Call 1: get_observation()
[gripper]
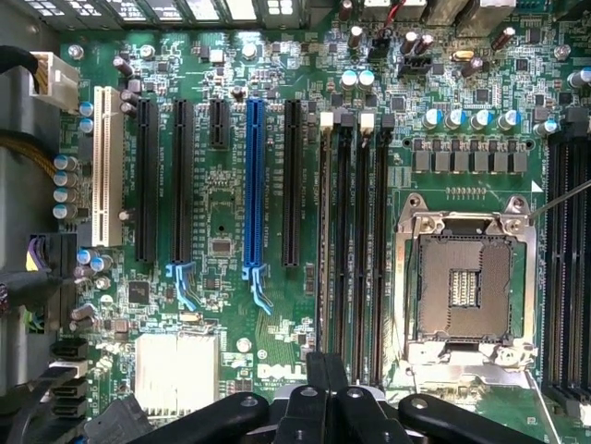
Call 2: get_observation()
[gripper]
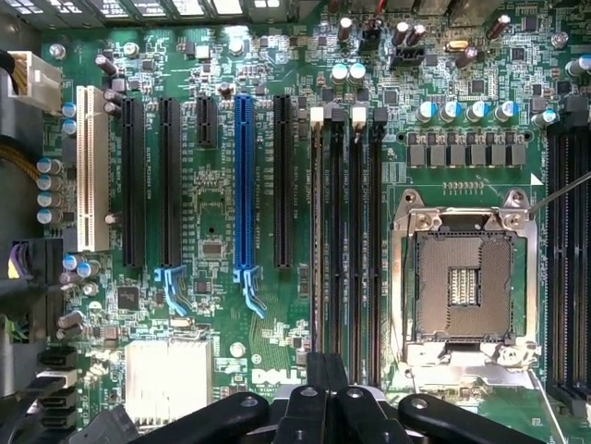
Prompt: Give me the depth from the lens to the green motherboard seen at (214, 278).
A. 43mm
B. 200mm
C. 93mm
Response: B

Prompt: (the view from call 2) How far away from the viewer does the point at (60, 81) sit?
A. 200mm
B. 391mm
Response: A

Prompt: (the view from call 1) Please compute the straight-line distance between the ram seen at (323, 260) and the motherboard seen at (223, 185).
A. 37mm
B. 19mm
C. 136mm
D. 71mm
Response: D

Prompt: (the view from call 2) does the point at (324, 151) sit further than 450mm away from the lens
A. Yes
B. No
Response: B

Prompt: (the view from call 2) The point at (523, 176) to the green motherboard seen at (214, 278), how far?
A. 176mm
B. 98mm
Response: A

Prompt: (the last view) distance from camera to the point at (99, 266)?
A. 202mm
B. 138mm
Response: A

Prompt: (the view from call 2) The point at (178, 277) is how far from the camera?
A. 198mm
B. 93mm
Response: A

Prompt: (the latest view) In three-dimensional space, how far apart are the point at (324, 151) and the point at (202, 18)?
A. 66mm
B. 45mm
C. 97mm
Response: C

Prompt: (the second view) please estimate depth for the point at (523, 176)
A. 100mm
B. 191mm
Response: B

